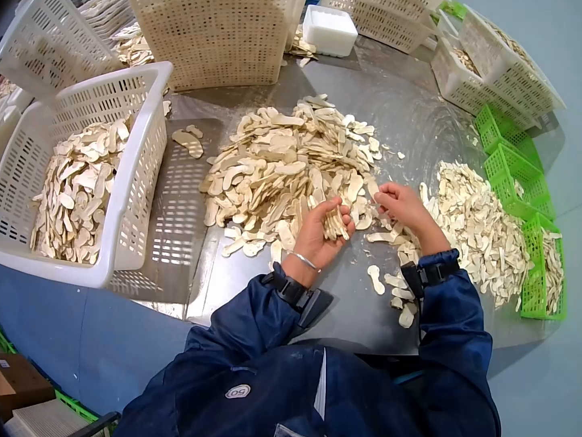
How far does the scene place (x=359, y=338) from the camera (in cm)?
41.0

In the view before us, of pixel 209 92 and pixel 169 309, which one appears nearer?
pixel 169 309

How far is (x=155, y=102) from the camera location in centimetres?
32.2

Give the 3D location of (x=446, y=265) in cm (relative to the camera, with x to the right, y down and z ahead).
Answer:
(26.4, 8.1, 35.7)

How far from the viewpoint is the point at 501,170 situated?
0.56m

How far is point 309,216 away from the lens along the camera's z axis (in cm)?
39.6

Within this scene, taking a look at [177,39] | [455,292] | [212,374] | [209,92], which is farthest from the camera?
[209,92]

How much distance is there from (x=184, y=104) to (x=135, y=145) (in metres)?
0.36

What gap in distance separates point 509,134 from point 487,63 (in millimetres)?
401

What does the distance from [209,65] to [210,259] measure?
474mm

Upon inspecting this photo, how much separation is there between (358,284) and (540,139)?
109.4cm

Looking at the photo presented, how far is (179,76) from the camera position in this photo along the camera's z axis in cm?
53.7

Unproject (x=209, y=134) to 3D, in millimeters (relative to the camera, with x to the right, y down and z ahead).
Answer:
(-198, -198, 545)

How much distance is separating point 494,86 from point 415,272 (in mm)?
788

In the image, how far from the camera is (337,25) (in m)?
0.65

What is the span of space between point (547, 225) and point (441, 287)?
643mm

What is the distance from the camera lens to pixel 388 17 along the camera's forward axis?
0.74m

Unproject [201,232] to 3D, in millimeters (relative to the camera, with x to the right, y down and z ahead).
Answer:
(-175, 27, 461)

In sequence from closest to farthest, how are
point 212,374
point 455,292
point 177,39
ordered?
point 212,374, point 455,292, point 177,39

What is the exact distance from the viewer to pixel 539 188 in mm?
603

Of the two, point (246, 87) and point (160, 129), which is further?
point (246, 87)

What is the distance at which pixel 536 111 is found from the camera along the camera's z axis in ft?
1.75

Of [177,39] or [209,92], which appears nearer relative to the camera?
[177,39]
